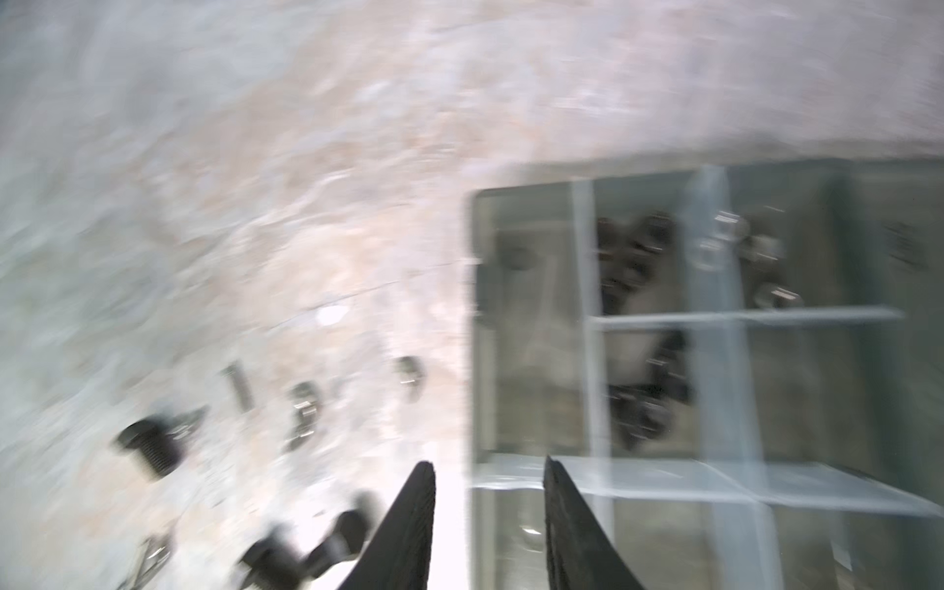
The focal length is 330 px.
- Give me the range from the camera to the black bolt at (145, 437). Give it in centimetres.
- 24.3 cm
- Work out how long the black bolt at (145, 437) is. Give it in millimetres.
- 43 mm
